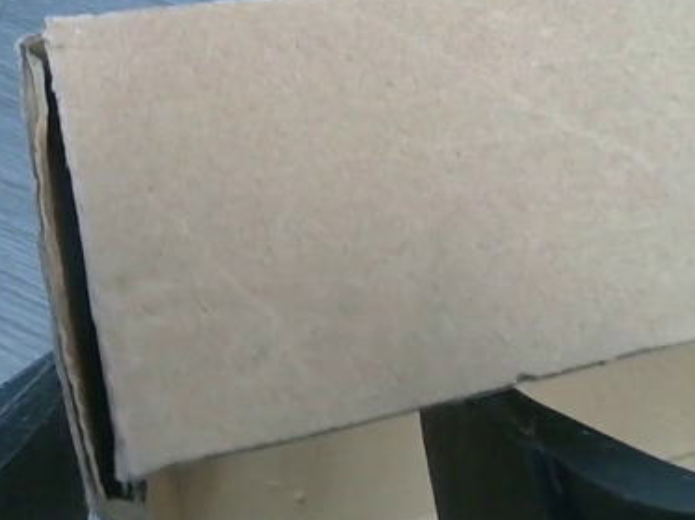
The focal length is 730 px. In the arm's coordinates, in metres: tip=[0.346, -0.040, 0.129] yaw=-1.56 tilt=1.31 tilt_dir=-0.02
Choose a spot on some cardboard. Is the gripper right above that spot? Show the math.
Cardboard: pixel (346, 207)
Where the gripper would land: (264, 364)
Gap right in the picture ≈ 0.005 m
Gap up in the picture ≈ 0.003 m
Picture right, in the arm's axes = (cos(yaw), sin(yaw)) = (cos(-1.56), sin(-1.56)) = (0.011, -1.000)
Picture up, in the arm's axes = (-sin(yaw), cos(yaw)) = (1.000, 0.011)
Move = gap right × picture right + gap up × picture up = 0.005 × (0.011, -1.000) + 0.003 × (1.000, 0.011) = (0.003, -0.005) m
New position = tip + move = (0.346, -0.040) + (0.003, -0.005) = (0.349, -0.045) m
Length of the move = √(0.003² + (-0.005)²) = 0.006 m
Lined up (within 0.02 m)? 0.006 < 0.02, so yes
